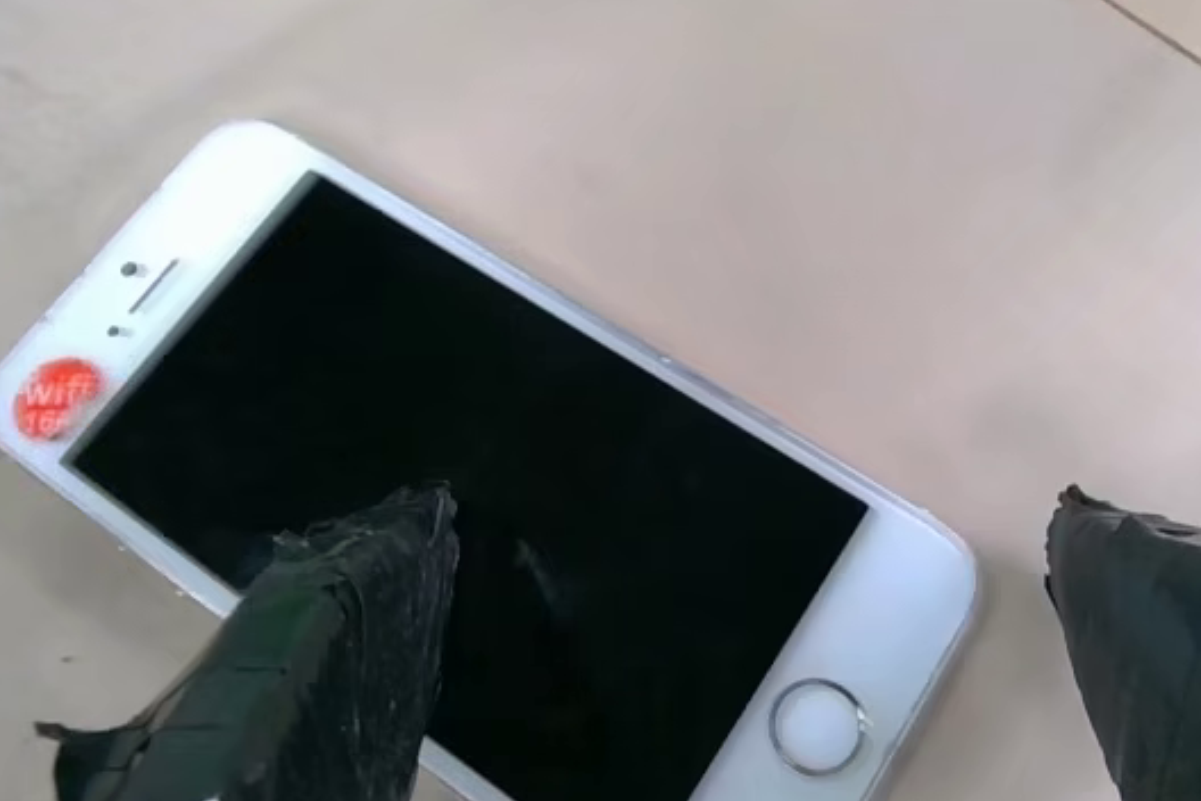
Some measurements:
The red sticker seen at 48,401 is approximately 13 millimetres in width.
